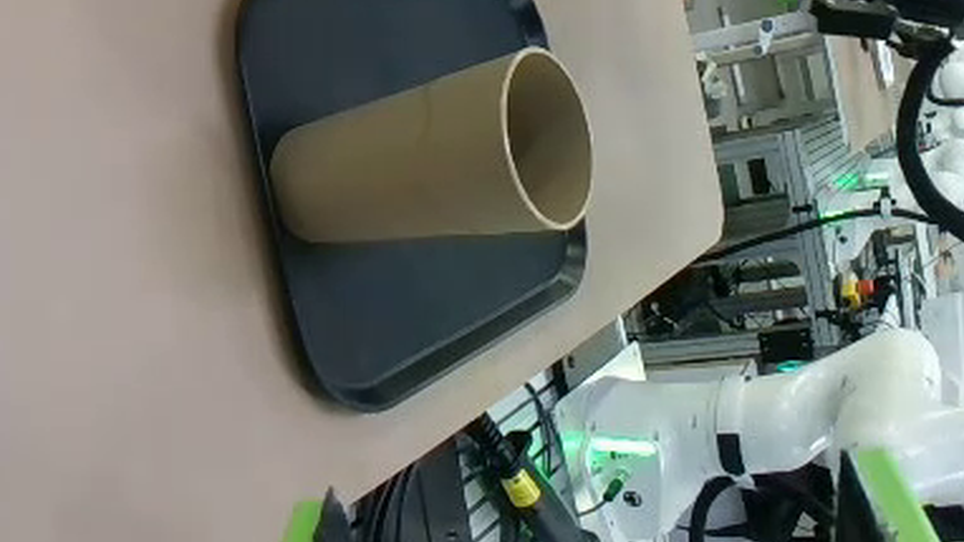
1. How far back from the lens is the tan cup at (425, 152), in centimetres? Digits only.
41.3
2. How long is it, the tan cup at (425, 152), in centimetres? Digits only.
16.8
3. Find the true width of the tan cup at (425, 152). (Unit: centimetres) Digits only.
7.4
